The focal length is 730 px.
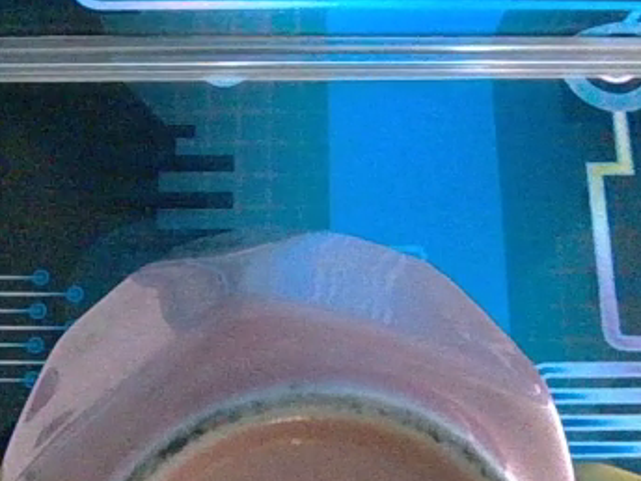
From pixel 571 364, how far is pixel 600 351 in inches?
1.39

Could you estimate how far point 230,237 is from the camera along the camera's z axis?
2.611 feet

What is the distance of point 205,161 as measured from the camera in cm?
81.6

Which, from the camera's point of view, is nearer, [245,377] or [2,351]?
[245,377]

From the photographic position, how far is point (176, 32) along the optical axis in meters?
0.81

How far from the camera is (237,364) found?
0.07 metres

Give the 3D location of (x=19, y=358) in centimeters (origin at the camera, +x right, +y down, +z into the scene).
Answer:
(-32.0, 12.6, 75.4)

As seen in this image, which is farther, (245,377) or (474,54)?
(474,54)

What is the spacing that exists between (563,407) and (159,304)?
747mm

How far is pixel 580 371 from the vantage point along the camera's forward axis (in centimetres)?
77.3

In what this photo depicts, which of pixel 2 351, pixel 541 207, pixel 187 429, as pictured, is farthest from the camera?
pixel 541 207

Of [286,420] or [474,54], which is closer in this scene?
[286,420]

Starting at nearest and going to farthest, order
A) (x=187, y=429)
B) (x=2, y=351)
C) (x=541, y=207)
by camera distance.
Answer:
(x=187, y=429) → (x=2, y=351) → (x=541, y=207)

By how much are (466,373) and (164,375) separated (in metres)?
0.03

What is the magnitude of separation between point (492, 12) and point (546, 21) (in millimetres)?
67

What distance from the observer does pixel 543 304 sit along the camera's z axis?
789 mm

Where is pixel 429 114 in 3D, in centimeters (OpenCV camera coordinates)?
(12.4, -14.3, 83.6)

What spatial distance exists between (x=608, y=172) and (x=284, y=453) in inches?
32.54

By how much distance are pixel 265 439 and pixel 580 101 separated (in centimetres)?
85.0

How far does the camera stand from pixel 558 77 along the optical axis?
0.85m

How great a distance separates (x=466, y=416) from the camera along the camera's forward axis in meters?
0.08

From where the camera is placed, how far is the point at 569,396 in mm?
766

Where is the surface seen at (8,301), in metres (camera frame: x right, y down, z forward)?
(-0.338, 0.066, 0.767)
